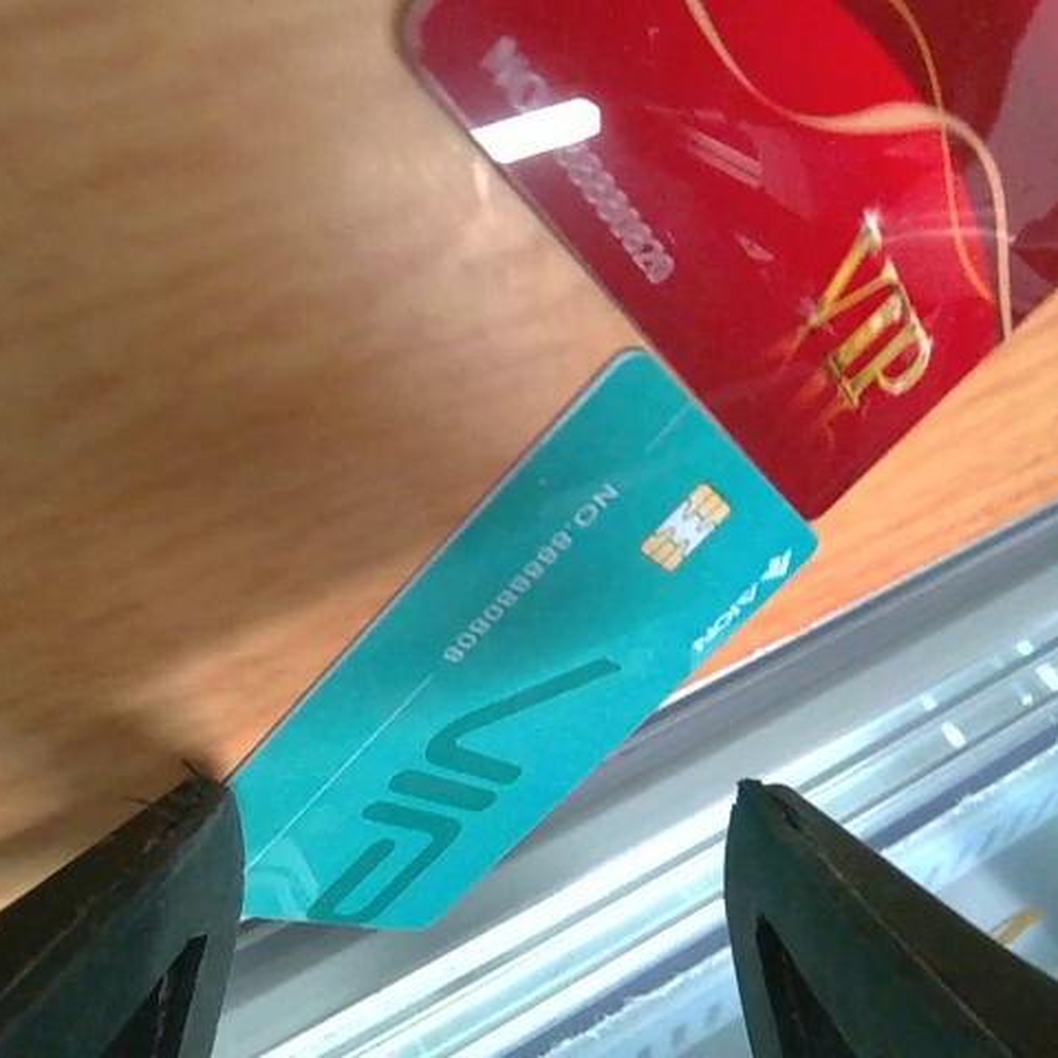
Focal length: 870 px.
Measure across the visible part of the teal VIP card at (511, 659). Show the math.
Real size ≈ 8.7 cm
Opposite edges: (254, 916), (730, 441)
Size in the image = sqrt((730 - 254)^2 + (916 - 441)^2) = 672 px
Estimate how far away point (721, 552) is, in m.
0.11
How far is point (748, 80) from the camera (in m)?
0.07
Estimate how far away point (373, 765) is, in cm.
10.6
